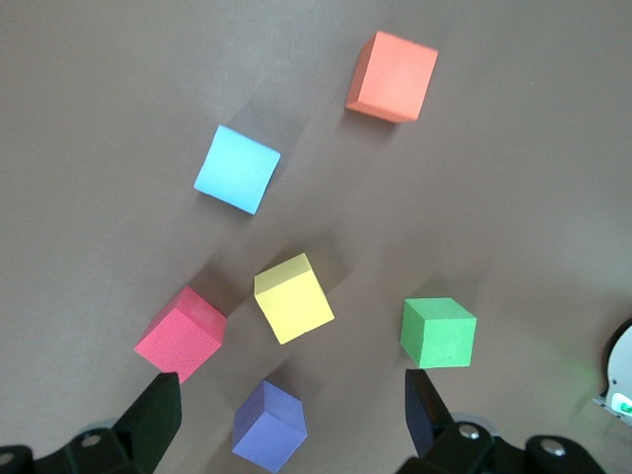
Query: From the viewpoint of someone looking back toward the camera, is the green cube located at <437, 326> left of the purple-blue cube located at <271, 430>?
Result: Yes
Query: Suppose wrapping paper unrolled sideways across the frame reached the yellow block located at <290, 296> first and the green cube located at <437, 326> second. Which edge, right or left, did it start at?
Result: Left
Query: If a robot misplaced the red block located at <183, 336> onto the yellow block located at <290, 296>'s location, which direction in the image fixes it, left or right?
Result: Left
Query: If the red block located at <183, 336> were pushed a little toward the left edge of the frame, would it get farther from the centre?
Result: Yes
Query: If paint floods the photo upward from the bottom, does the yellow block located at <290, 296> stay clear of it longer than the purple-blue cube located at <271, 430>?
Result: Yes
